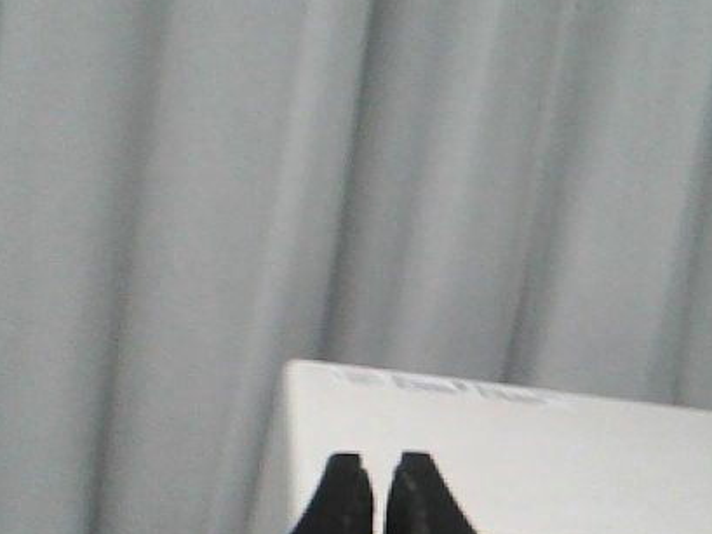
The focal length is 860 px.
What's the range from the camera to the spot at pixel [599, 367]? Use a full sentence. From where the picture was taken, the spot at pixel [599, 367] is about 62.8 centimetres away.
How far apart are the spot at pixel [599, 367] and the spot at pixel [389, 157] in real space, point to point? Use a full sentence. The distance from the spot at pixel [599, 367] to the spot at pixel [389, 157] is 21.9 centimetres.
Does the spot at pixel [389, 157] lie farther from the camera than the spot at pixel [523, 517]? Yes.
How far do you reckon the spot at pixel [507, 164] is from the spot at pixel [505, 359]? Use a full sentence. The 3D distance between the spot at pixel [507, 164] and the spot at pixel [505, 359] comes to 15.1 centimetres.
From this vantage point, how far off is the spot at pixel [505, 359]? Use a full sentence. The estimated depth of the spot at pixel [505, 359] from the camera is 64.8 centimetres.
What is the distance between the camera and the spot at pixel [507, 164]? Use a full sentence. From the viewpoint of this photo, the spot at pixel [507, 164] is 59.9 centimetres away.
